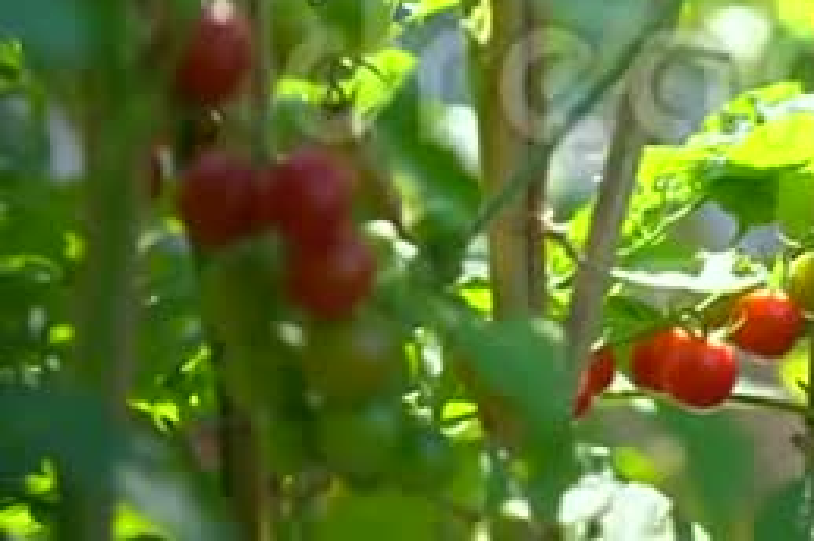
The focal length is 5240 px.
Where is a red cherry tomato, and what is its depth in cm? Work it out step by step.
Position in the image: (312, 196)
Endpoints: (309, 146), (312, 246)
Size in the image = sqrt((312 - 309)^2 + (246 - 146)^2) = 100 px
True size: about 2.6 cm
Distance from the camera = focal length * true size / size in the image = 5240 * 2.6 / 100 = 136.2 cm
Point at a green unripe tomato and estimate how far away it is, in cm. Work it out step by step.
Position in the image: (353, 360)
Endpoints: (303, 363), (403, 356)
Size in the image = sqrt((403 - 303)^2 + (363 - 356)^2) = 100 px
True size: about 2.7 cm
Distance from the camera = focal length * true size / size in the image = 5240 * 2.7 / 100 = 141.5 cm
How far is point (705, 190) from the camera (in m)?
1.86
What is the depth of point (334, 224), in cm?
137.7
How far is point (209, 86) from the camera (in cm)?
138.3
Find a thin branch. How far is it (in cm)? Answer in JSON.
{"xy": [630, 102], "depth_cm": 169.4}
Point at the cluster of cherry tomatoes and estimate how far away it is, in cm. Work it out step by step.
Position in the image: (268, 190)
Endpoints: (187, 36), (347, 316)
Size in the image = sqrt((347 - 187)^2 + (316 - 36)^2) = 322 px
True size: about 8.5 cm
Distance from the camera = focal length * true size / size in the image = 5240 * 8.5 / 322 = 138.3 cm
